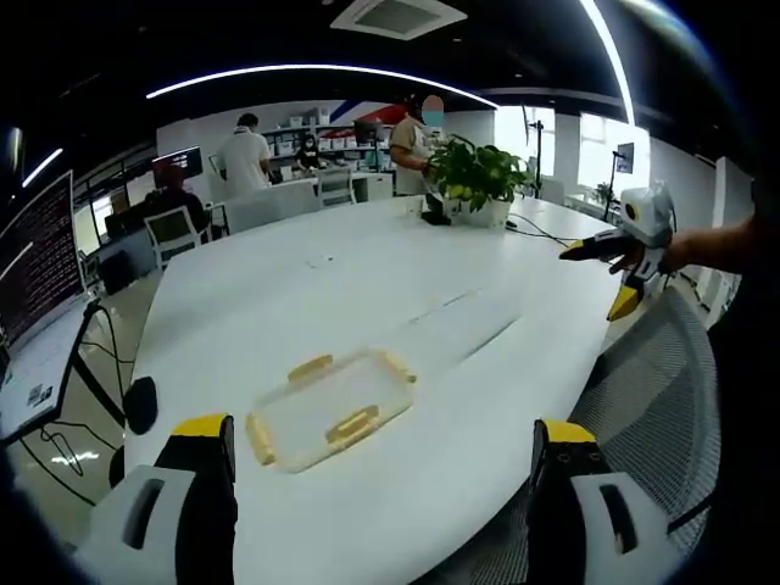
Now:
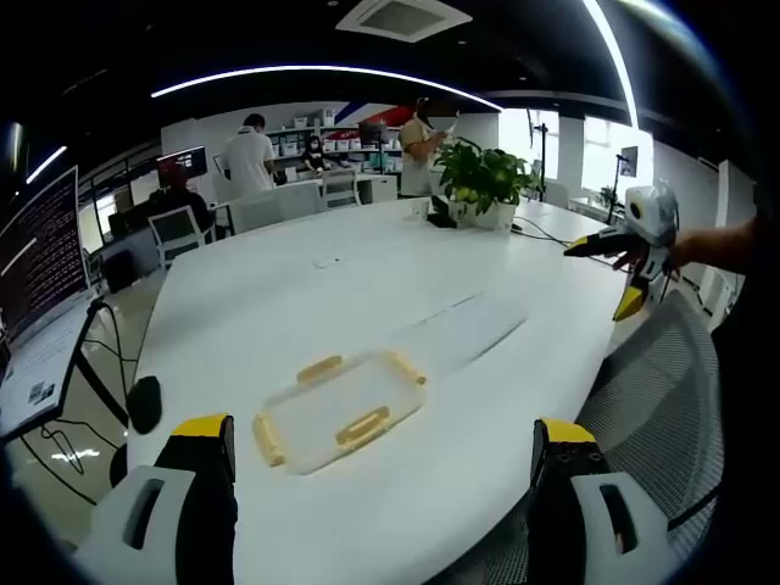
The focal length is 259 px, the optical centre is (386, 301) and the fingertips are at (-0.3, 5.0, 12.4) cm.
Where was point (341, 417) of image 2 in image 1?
[331, 415]
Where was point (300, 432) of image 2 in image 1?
[290, 431]
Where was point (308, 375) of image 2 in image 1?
[299, 375]
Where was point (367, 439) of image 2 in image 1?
[357, 437]
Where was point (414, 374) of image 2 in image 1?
[405, 373]
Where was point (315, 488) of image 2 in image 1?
[306, 486]
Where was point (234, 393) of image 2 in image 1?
[227, 392]
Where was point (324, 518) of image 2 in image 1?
[315, 516]
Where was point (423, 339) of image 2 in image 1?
[415, 337]
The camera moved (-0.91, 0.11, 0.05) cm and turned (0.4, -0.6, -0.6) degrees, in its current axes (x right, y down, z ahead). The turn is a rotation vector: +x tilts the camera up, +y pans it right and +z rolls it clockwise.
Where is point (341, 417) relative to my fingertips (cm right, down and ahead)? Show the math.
Same point in image 1: (331, 415)
Lens distortion: small
Corrected for the turn = (331, 415) rotated by (-0.4, 0.6, 0.6) degrees = (332, 416)
Disparity in x = 332 − 341 = -9 px, too small to triangulate
Depth by eye ≈ 26.0 cm
Right of the camera ≈ -4.9 cm
Down from the camera ≈ 12.7 cm
From the fingertips = (right, down, depth) − fingertips = (-4.9, 12.7, 26.0) − (-0.3, 5.0, 12.4) = (-4.6, 7.7, 13.6) cm
Between the fingers? no
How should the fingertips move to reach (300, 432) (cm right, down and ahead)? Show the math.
Same point in image 1: (290, 431)
Lens distortion: too large to triangulate
Depth by eye ≈ 24.0 cm
Right of the camera ≈ -9.2 cm
Down from the camera ≈ 14.0 cm
From the fingertips = (right, down, depth) − fingertips = (-9.2, 14.0, 24.0) − (-0.3, 5.0, 12.4) = (-8.9, 9.0, 11.6) cm
Between the fingers? no
